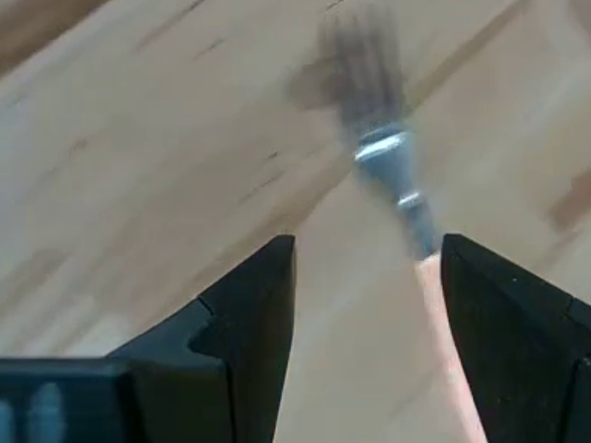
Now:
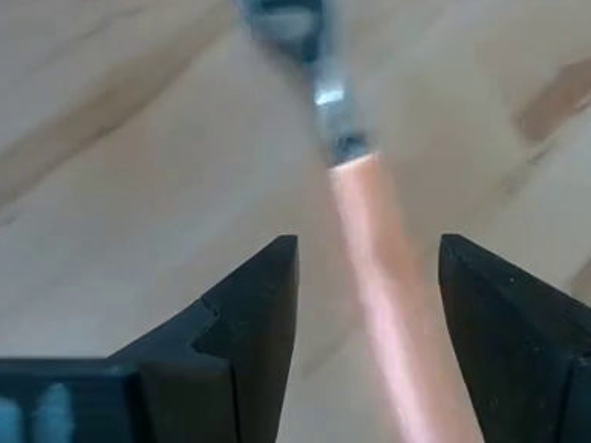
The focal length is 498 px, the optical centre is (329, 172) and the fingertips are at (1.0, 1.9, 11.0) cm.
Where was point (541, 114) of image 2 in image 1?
[566, 211]
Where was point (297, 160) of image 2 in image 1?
[394, 260]
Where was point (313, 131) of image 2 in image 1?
[404, 239]
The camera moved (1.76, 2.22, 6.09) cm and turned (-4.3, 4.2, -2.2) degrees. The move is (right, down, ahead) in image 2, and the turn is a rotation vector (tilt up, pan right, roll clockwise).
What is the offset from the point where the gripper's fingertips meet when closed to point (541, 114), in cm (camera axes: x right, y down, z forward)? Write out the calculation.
Same point in image 1: (566, 211)
Lens distortion: small
Without the rotation = (566, 211) rotated by (4.3, -4.2, 2.2) degrees = (521, 181)
Shift in y = 181 − 114 = 67 px
Pixels from centre = 181 − 172 = 9 px
Depth = (focal length × move down − pixels from centre × move ahead) ÷ shift = (498 × 2.22 − 9 × 6.09) ÷ 67 = (1105.56 − 54.81) ÷ 67 = 1050.75 ÷ 67 = 15.7 cm
Right of the camera = (x − centre x) × depth ÷ focal length = (541 − 329) × 15.7 ÷ 498 = 6.7 cm
Down from the camera = (y − centre y) × depth ÷ focal length = (114 − 172) × 15.7 ÷ 498 = -1.8 cm
Offset = (right, down, depth) − fingertips = (6.7, -1.8, 15.7) − (1.0, 1.9, 11.0) = (5.7, -3.7, 4.7) cm
Between the fingers? no
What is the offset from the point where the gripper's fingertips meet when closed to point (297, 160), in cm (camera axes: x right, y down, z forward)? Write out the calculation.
Same point in image 1: (394, 260)
Lens distortion: small
Without the rotation = (394, 260) rotated by (4.3, -4.2, 2.2) degrees = (354, 223)
Shift in y = 223 − 160 = 63 px
Pixels from centre = 223 − 172 = 51 px
Depth = (focal length × move down − pixels from centre × move ahead) ÷ shift = (498 × 2.22 − 51 × 6.09) ÷ 63 = (1105.56 − 310.59) ÷ 63 = 794.97 ÷ 63 = 12.6 cm
Right of the camera = (x − centre x) × depth ÷ focal length = (297 − 329) × 12.6 ÷ 498 = -0.8 cm
Down from the camera = (y − centre y) × depth ÷ focal length = (160 − 172) × 12.6 ÷ 498 = -0.3 cm
Offset = (right, down, depth) − fingertips = (-0.8, -0.3, 12.6) − (1.0, 1.9, 11.0) = (-1.8, -2.2, 1.6) cm
Between the fingers? no
